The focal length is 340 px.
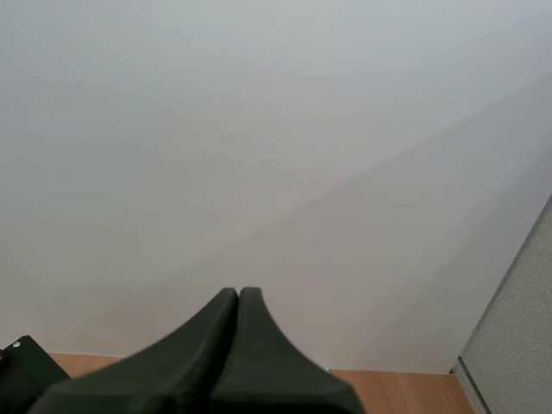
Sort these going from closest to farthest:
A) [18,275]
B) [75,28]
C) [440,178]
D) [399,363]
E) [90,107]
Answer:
1. [75,28]
2. [90,107]
3. [440,178]
4. [18,275]
5. [399,363]

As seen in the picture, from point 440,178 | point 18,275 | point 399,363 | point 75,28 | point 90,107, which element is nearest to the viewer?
point 75,28

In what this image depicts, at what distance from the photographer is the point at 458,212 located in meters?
0.48

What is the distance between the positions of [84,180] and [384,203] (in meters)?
0.41

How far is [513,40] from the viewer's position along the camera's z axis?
0.36 meters

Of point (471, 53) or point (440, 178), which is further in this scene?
point (440, 178)

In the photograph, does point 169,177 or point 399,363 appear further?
point 399,363

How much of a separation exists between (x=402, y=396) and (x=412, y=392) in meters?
0.03

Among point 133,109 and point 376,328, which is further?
point 376,328

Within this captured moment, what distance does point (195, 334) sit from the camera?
0.08 meters

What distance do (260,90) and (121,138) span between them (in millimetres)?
186

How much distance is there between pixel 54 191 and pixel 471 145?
1.838ft

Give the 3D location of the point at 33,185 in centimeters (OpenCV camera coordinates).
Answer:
(-33.4, -3.4, 45.1)

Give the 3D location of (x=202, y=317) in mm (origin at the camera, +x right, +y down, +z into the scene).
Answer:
(-20, 29, 90)

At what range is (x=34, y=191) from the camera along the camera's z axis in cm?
45.6

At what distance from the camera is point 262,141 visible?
420 millimetres

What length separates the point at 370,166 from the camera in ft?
1.44

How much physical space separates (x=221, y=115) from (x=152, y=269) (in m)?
0.28

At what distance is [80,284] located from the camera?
0.55 meters

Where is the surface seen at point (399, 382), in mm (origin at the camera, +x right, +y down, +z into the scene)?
(238, 337, 649)

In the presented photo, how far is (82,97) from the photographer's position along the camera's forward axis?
389mm

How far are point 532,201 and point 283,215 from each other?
14.10 inches

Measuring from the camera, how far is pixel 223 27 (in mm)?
351
